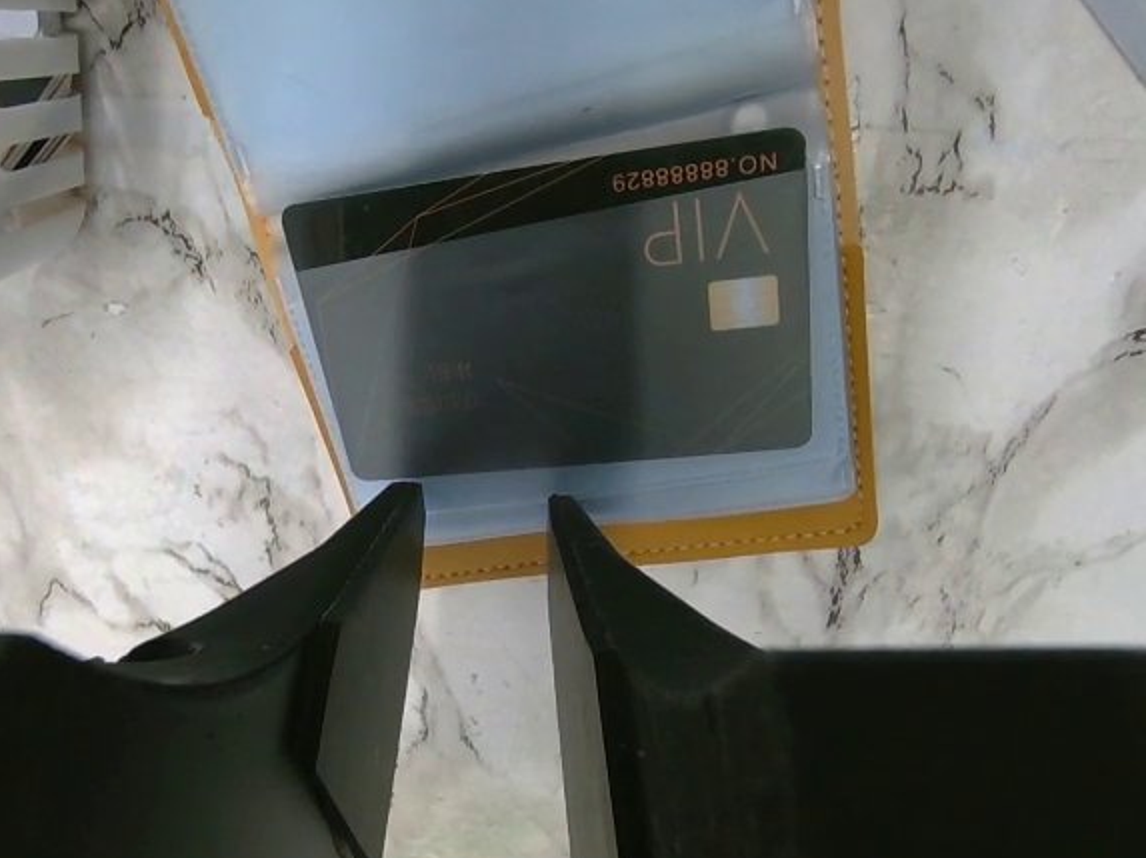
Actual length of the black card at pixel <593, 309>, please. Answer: 8.4 cm
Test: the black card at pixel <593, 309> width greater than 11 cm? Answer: Nope
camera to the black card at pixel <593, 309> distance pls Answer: 12.9 cm
